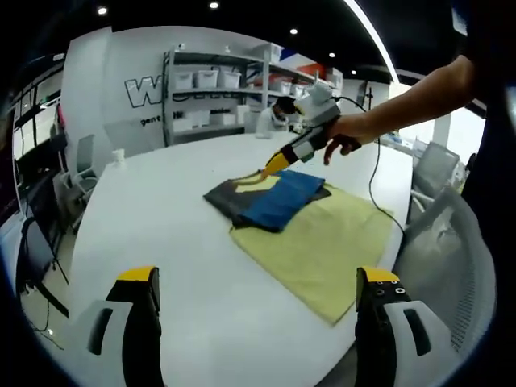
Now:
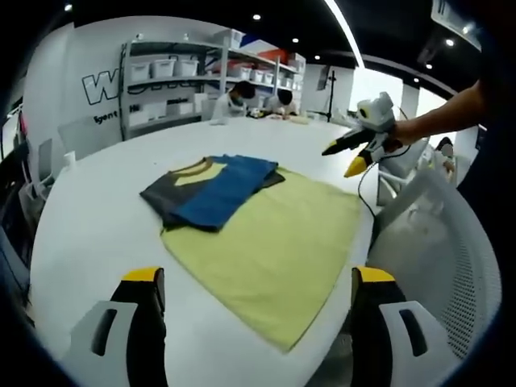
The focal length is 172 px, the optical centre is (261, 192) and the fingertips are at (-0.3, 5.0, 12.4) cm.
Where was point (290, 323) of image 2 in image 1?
[335, 304]
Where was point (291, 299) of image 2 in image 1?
[337, 286]
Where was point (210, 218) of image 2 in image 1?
[272, 221]
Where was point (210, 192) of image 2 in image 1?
[270, 200]
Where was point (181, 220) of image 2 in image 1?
[247, 221]
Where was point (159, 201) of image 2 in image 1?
[225, 204]
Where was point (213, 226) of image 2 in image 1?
[276, 228]
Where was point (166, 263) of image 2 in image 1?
[235, 254]
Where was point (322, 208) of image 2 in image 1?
[361, 220]
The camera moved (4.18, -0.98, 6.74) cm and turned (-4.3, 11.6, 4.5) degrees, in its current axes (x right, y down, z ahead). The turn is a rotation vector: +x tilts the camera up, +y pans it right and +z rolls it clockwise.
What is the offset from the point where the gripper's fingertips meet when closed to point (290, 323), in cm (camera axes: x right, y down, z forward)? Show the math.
Same point in image 1: (335, 304)
Lens distortion: too large to triangulate
Estimated depth: about 14.4 cm
Right of the camera: about 3.1 cm
Down from the camera: about 14.2 cm
From the fingertips = (right, down, depth) - fingertips = (3.1, 14.2, 14.4) - (-0.3, 5.0, 12.4) = (3.4, 9.2, 2.0) cm
Would the fingertips close on that exact spot? no
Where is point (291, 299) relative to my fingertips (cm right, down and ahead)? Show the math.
Same point in image 1: (337, 286)
Lens distortion: noticeable, but triangulation still works here
Without the rotation = (337, 286) rotated by (4.3, -11.6, -4.5) degrees = (302, 260)
Parallax in y = 260 - 299 = -39 px
Pixels from centre = 260 - 192 = 68 px
Depth = (focal length * move down - pixels from centre * move ahead) / parallax = (172 * (-0.98) - 68 * 6.74) / (-39) = (-168.56 - 458.32) / (-39) = -626.88 / (-39) = 16.1 cm
Right of the camera: about 3.3 cm
Down from the camera: about 11.8 cm
From the fingertips = (right, down, depth) - fingertips = (3.3, 11.8, 16.1) - (-0.3, 5.0, 12.4) = (3.6, 6.8, 3.7) cm
Would the fingertips close on that exact spot? no
